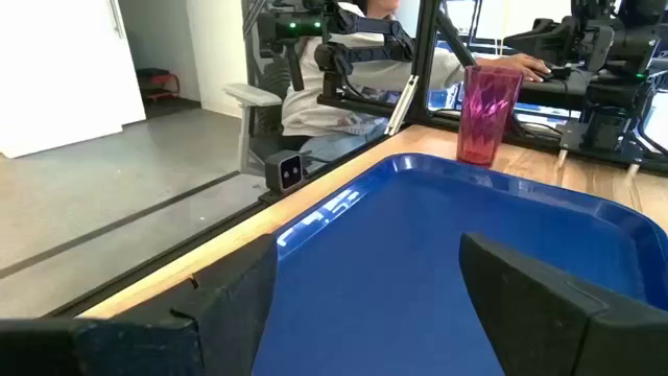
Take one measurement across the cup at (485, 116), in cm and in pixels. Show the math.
Real span ≈ 7.4 cm
Edge pixels: (462, 113), (508, 119)
Apparent span = √((508 - 462)² + (119 - 113)²) = 46 px
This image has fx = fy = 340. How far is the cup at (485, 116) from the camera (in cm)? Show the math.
Distance from the camera = focal length · real span / apparent span = 340 · 7.4 / 46 = 54.7 cm
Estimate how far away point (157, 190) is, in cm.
224.2
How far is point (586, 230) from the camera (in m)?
0.422
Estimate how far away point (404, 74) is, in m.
0.884
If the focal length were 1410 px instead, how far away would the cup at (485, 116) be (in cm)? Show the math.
Distance from the camera = focal length · real span / apparent span = 1410 · 7.4 / 46 = 226.8 cm
